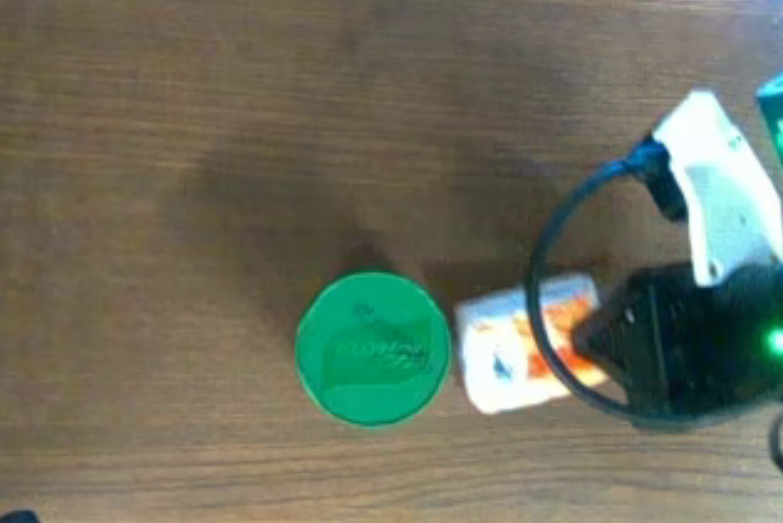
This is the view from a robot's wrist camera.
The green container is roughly 6.5 cm across.
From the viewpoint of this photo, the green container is 34.0 cm away.
